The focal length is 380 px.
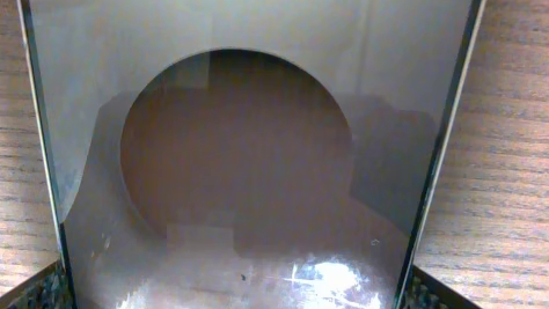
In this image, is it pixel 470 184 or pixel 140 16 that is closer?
pixel 140 16

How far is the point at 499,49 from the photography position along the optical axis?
0.076 meters

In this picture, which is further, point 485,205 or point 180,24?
point 485,205

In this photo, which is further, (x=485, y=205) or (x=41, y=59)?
(x=485, y=205)

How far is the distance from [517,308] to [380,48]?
0.264 feet

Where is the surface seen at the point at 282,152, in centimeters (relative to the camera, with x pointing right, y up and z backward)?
(0.1, 0.0, -8.0)

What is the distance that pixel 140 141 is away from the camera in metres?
0.077

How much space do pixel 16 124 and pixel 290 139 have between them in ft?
0.192

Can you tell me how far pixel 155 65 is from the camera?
7.2cm

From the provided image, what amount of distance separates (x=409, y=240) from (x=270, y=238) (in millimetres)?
33

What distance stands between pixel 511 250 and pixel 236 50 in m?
0.082

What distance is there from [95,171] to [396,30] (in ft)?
0.223

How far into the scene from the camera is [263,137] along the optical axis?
78 millimetres

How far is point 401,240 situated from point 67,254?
8.0 centimetres

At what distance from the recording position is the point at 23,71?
0.235 ft

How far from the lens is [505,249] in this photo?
0.315 ft

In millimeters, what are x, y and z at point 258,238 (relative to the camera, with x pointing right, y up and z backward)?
(-4, -19, -87)

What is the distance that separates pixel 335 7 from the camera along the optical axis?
7.0cm

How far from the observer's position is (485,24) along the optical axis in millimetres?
74

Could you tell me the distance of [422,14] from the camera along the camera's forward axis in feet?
0.235

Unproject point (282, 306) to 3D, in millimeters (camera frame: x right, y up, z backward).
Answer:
(2, -38, -94)
